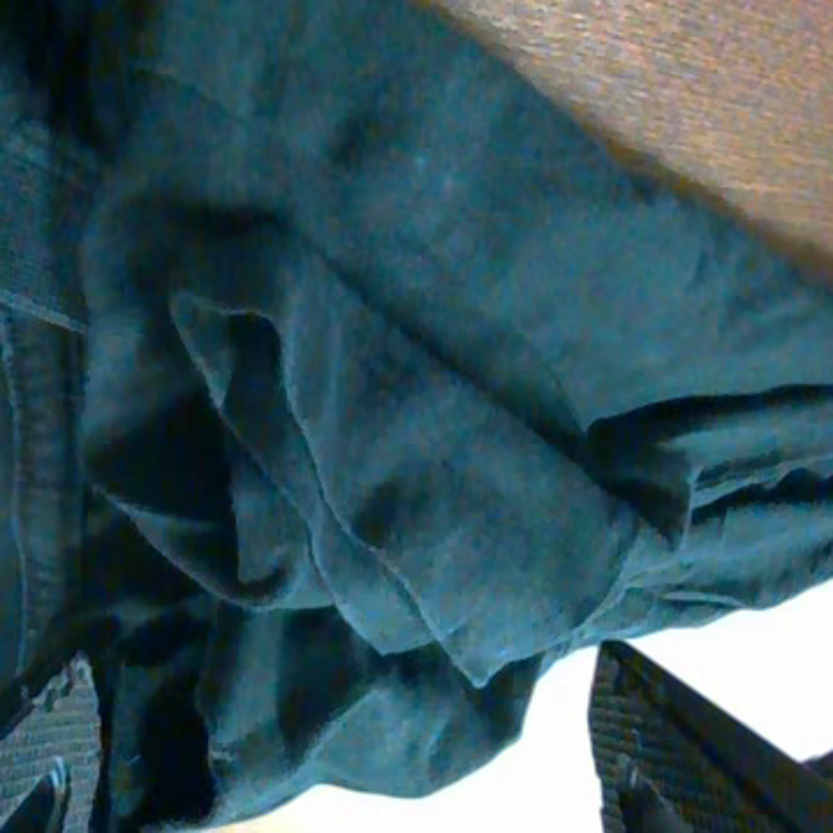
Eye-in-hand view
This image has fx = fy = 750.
My fingers reach the dark fabric at (463,419) once I move two centimetres right, one centimetre up and six centimetres forward.
